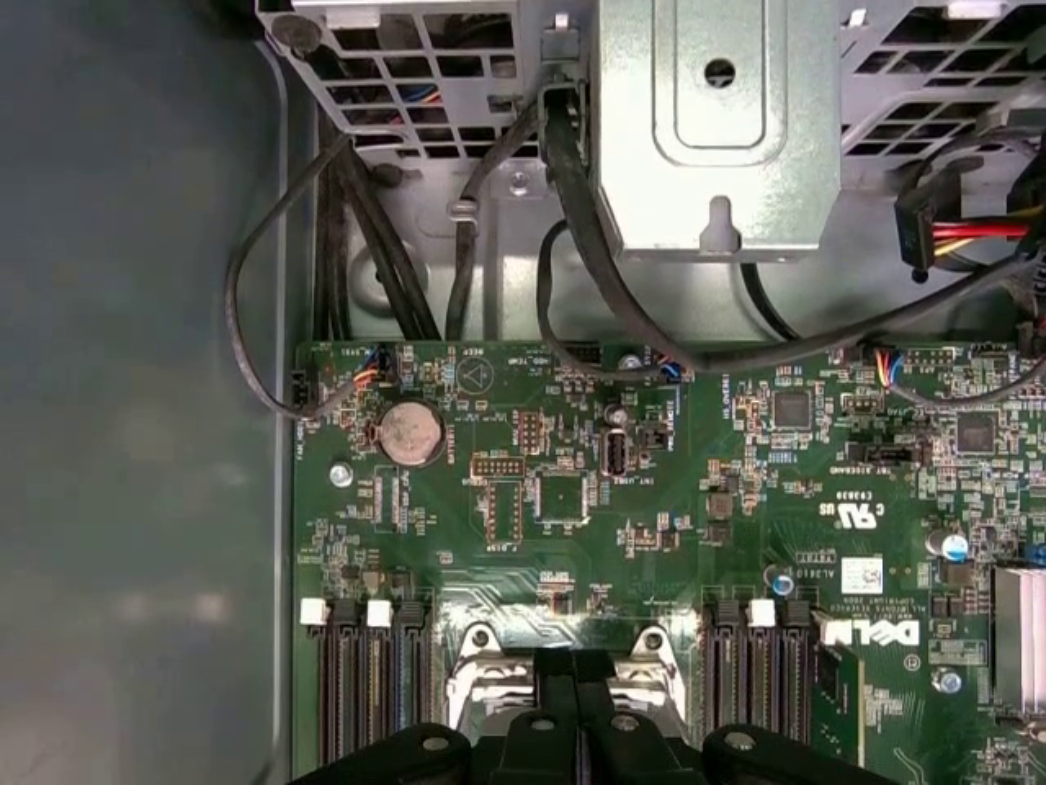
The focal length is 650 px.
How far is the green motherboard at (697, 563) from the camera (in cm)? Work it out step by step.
Physical size ≈ 22.9 cm
Endpoints: (294, 557), (1012, 568)
Size in the image = √((1012 − 294)² + (568 − 557)²) = 718 px
Distance = focal length × physical size / size in the image = 650 × 22.9 / 718 = 20.7 cm
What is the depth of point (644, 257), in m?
0.135
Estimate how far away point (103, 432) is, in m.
0.127
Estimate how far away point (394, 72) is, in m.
0.163
